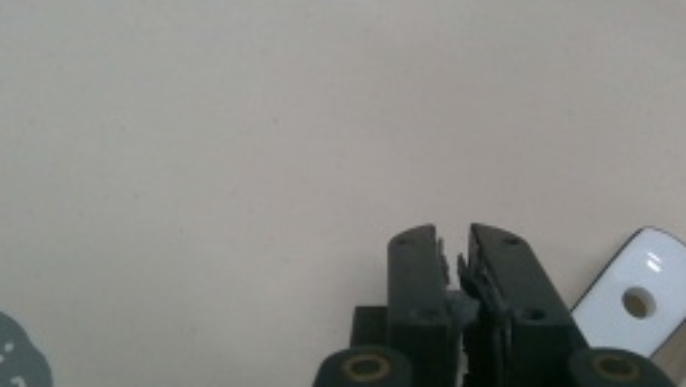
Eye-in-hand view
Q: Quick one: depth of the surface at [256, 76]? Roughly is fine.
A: 153 millimetres
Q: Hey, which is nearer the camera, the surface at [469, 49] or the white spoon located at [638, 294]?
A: the white spoon located at [638, 294]
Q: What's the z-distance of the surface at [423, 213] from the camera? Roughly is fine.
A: 130 millimetres
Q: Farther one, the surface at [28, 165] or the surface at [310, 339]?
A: the surface at [28, 165]
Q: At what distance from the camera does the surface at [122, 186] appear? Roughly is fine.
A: 146 millimetres
